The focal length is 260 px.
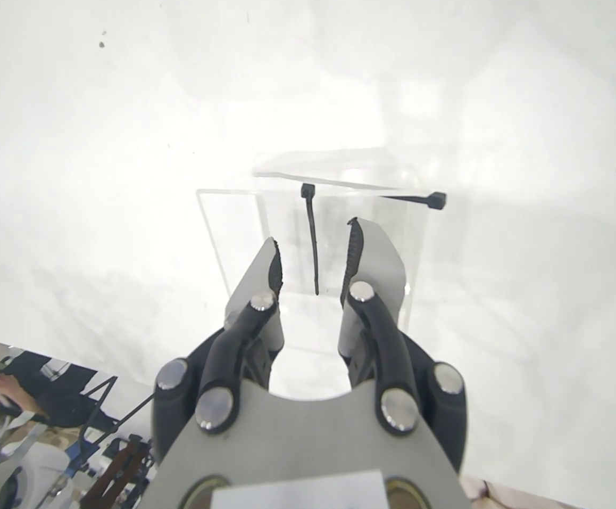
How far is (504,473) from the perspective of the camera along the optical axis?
0.681 ft

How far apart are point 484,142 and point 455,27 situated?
43mm

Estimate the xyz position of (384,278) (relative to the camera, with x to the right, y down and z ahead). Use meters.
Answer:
(0.029, 0.008, 0.088)

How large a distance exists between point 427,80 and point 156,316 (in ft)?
0.927

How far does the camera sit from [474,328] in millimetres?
145

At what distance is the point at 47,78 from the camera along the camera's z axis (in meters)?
0.138

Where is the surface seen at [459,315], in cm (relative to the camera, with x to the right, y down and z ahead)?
(9.3, 3.7, 14.4)

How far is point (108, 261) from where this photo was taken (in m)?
0.221

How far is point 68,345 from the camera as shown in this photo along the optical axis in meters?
0.359

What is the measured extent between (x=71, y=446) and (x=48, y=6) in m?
2.208

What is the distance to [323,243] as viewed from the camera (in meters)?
0.145

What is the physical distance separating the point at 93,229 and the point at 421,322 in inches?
10.39

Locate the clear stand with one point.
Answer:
(221,241)

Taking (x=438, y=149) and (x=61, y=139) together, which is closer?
(x=438, y=149)

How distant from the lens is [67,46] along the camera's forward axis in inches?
4.92

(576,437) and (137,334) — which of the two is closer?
(576,437)

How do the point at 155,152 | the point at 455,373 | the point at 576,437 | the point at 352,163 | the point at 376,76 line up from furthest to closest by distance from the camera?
the point at 576,437 > the point at 155,152 > the point at 352,163 > the point at 376,76 > the point at 455,373

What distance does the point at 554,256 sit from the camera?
11.1cm
